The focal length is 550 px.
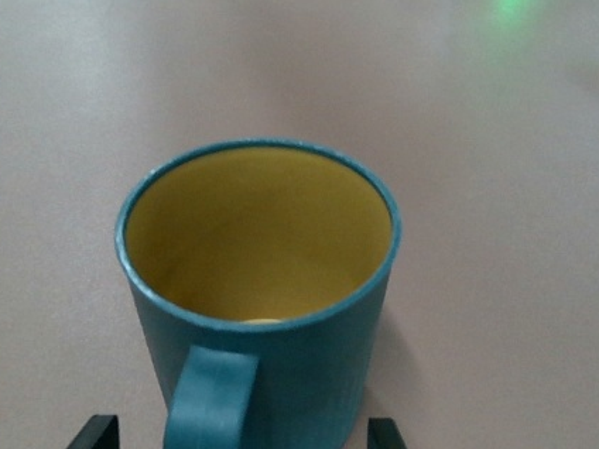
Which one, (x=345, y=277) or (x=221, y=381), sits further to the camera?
(x=345, y=277)

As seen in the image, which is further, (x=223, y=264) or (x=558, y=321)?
(x=558, y=321)

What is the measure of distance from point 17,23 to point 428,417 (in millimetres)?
509

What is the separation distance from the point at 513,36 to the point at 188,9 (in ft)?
1.03

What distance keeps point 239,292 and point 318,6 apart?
42.5cm

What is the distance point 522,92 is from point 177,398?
38.9 cm

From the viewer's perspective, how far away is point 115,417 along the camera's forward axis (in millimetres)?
159

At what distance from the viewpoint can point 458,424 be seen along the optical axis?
21.5 cm

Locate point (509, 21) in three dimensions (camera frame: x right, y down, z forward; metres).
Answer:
(0.203, -0.197, 0.539)

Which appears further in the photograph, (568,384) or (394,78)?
(394,78)

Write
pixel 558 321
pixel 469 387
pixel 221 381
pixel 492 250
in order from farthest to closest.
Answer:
pixel 492 250 → pixel 558 321 → pixel 469 387 → pixel 221 381

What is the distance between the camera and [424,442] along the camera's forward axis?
0.683ft

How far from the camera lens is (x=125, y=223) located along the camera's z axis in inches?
5.79

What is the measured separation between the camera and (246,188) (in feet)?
0.62

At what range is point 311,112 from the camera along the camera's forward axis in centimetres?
39.5

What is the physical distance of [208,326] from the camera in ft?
0.41

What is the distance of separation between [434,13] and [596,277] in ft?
1.19

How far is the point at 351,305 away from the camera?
0.13m

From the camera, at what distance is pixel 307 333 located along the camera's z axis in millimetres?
131

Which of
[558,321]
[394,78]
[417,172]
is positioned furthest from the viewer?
[394,78]

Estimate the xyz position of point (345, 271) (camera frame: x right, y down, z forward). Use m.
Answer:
(0.016, 0.017, 0.197)

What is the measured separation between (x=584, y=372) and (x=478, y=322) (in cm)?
4.6

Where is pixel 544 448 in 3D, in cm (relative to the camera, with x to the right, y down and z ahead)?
(9.2, 8.5, 20.9)
